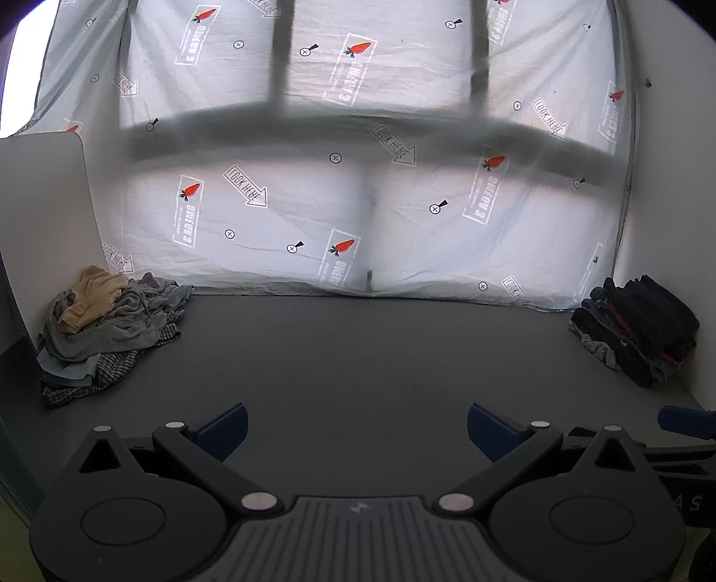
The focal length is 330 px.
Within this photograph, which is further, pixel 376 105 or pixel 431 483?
pixel 376 105

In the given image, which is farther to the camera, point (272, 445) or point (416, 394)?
point (416, 394)

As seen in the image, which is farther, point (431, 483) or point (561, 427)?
point (561, 427)

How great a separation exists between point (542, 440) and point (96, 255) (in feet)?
3.330

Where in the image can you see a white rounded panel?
[45,224]

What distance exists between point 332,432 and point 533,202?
0.831 metres

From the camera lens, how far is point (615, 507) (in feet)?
0.157

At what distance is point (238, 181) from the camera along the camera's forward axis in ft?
2.609

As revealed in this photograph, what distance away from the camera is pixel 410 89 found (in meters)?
0.695

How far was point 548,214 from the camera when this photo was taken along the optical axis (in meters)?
0.847

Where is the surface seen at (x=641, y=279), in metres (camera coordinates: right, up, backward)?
(0.874, 0.156, -0.748)

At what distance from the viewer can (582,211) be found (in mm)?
834

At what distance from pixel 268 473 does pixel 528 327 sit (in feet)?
2.541

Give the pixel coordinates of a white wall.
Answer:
(671, 179)

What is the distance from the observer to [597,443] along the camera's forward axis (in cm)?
7.4

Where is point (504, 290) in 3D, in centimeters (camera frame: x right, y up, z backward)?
(46.4, 12.4, -97.5)

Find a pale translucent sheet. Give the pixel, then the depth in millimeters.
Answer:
[358,202], 838 millimeters

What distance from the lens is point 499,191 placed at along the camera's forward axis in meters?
0.820

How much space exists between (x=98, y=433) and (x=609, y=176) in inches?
49.06

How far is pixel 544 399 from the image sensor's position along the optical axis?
58.6 centimetres

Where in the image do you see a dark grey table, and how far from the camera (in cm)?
(358, 358), 68.8 cm
